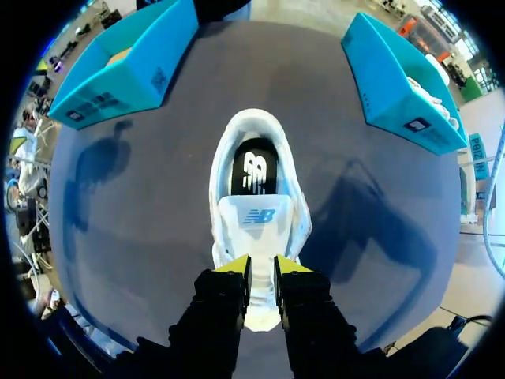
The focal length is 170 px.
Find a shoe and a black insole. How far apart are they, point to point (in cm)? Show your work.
Shoe: at (260, 216), depth: about 13.7 cm
Black insole: at (255, 161), depth: about 17.3 cm
Offset across the image: about 5.4 cm
Depth offset = 17.3 - 13.7 = 3.6 cm
Total distance = sqrt(offset across the image^2 + depth offset^2) = sqrt(5.4^2 + 3.6^2) = 6.5 cm
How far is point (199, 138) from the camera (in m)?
0.243
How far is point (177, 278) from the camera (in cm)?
22.7
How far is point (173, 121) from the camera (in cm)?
24.1
